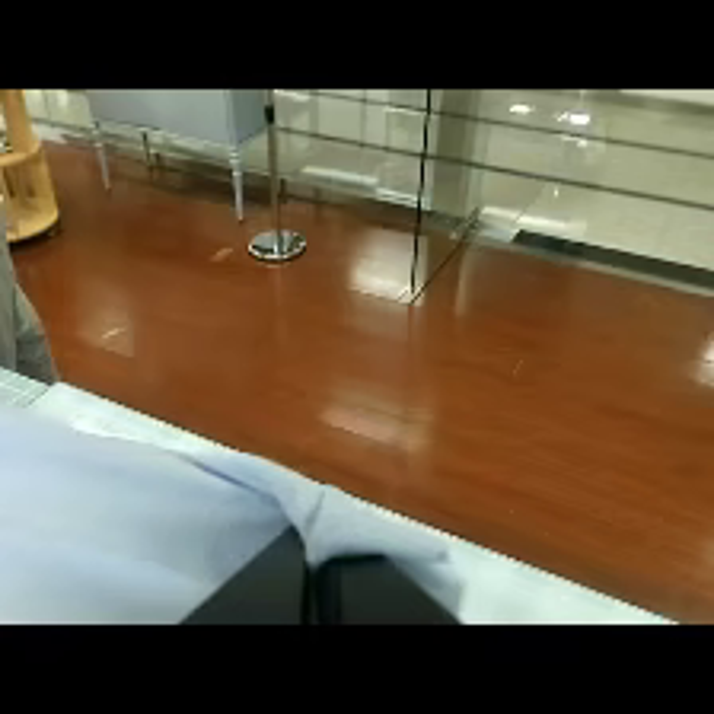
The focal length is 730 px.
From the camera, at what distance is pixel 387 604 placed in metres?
0.139
